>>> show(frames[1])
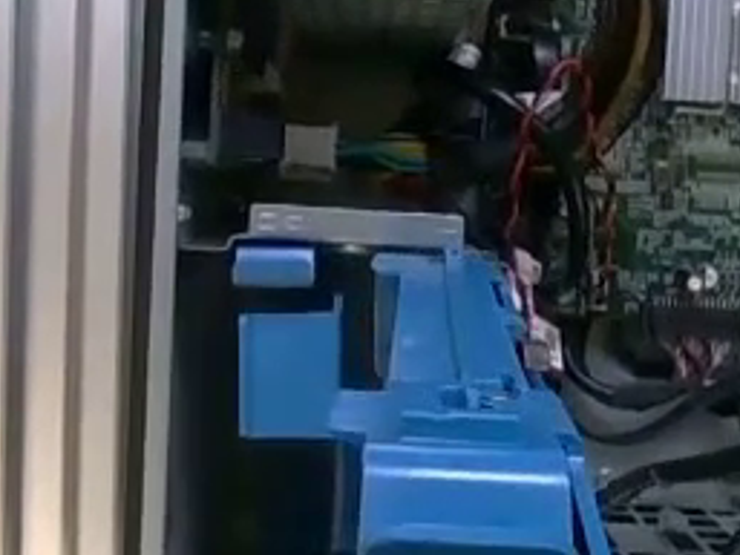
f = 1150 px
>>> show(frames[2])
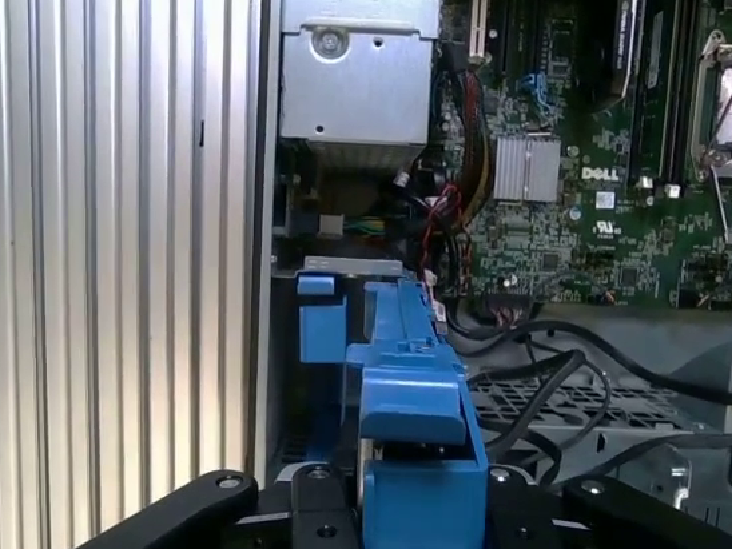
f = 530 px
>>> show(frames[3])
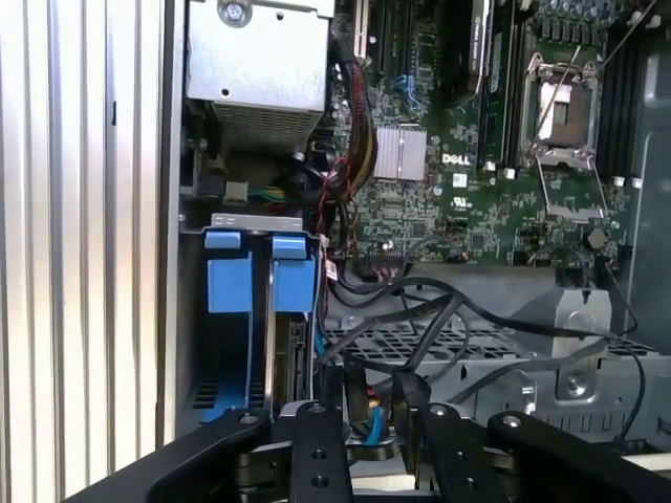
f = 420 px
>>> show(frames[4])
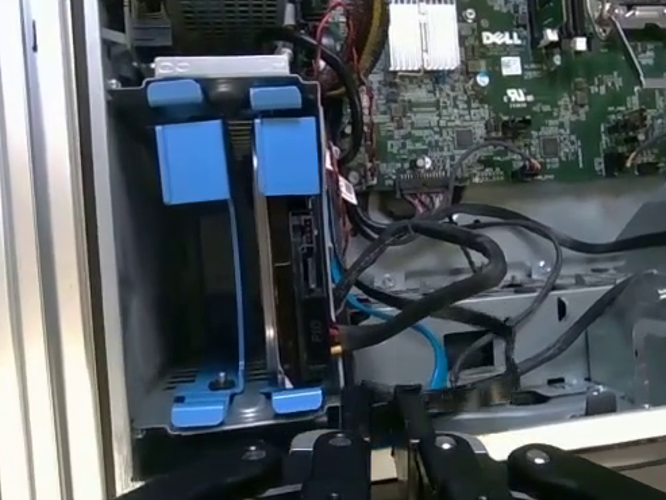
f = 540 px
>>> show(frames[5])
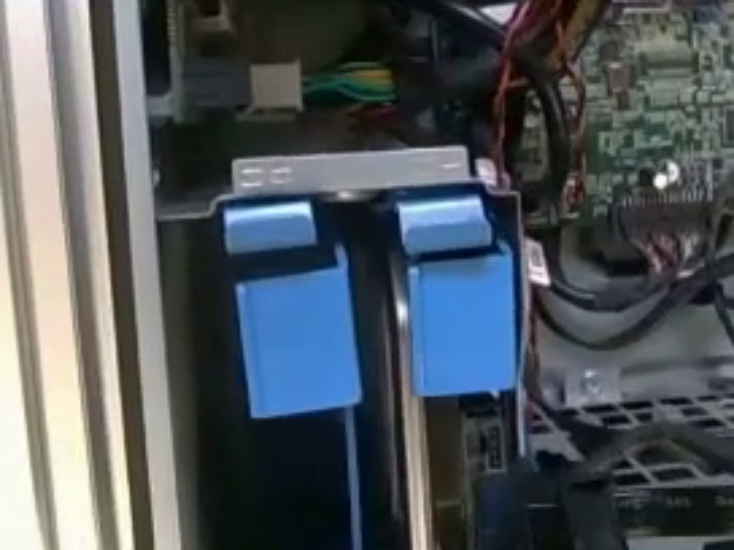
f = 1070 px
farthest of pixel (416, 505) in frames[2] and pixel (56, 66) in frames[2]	Pixel (56, 66) in frames[2]
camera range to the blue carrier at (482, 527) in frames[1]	10.1 cm
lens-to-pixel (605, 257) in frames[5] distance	35.1 cm
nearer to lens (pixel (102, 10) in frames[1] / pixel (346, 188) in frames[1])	Pixel (346, 188) in frames[1]
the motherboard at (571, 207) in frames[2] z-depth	37.5 cm
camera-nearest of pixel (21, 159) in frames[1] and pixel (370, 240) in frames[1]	Pixel (370, 240) in frames[1]
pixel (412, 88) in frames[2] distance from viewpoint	22.5 cm
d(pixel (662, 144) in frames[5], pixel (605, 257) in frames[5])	4.2 cm
